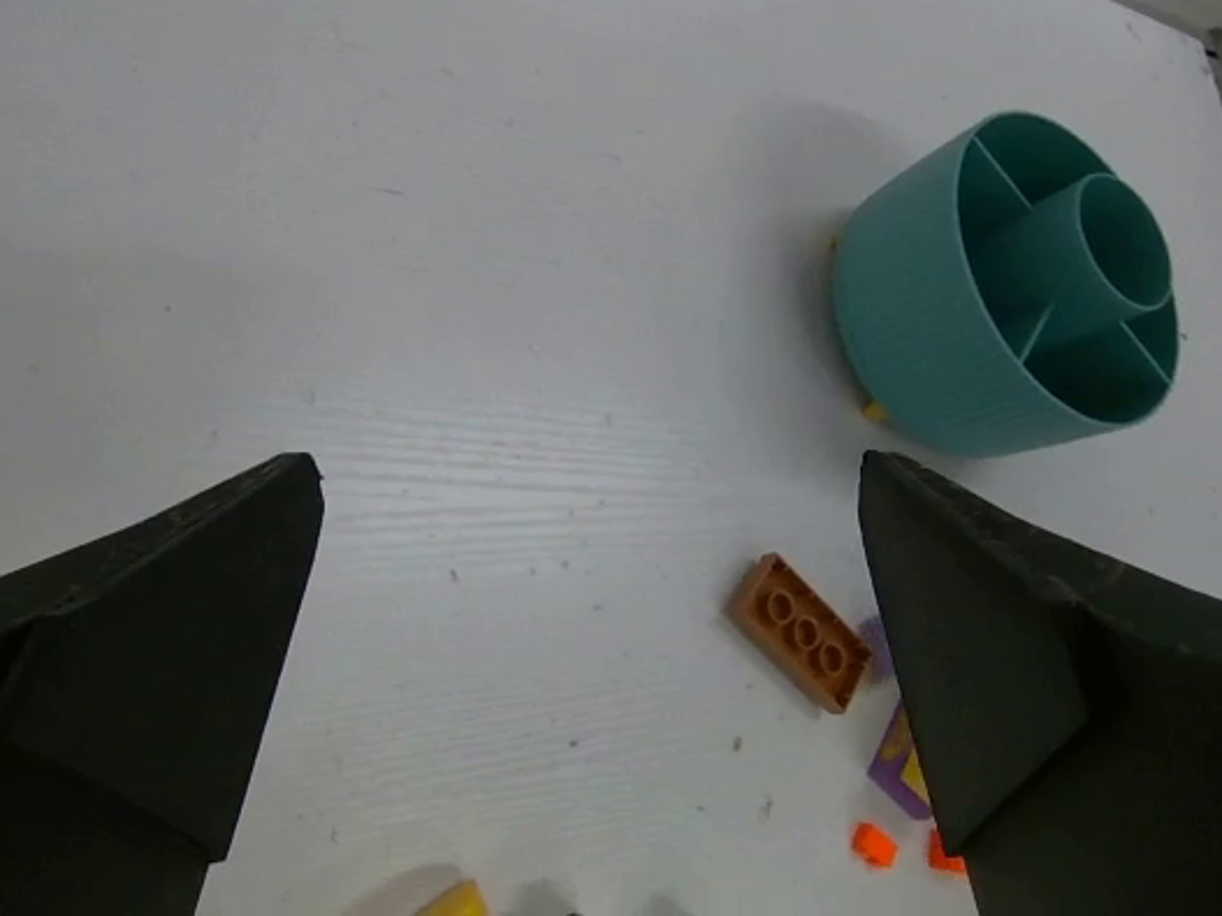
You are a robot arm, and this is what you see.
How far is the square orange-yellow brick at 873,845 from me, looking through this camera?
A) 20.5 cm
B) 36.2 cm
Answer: B) 36.2 cm
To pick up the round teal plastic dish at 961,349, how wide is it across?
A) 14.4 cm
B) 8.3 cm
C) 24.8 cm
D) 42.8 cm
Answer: A) 14.4 cm
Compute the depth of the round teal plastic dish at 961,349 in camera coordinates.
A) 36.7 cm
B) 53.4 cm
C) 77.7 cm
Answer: A) 36.7 cm
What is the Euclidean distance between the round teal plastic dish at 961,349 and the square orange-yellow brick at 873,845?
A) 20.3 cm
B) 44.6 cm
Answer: A) 20.3 cm
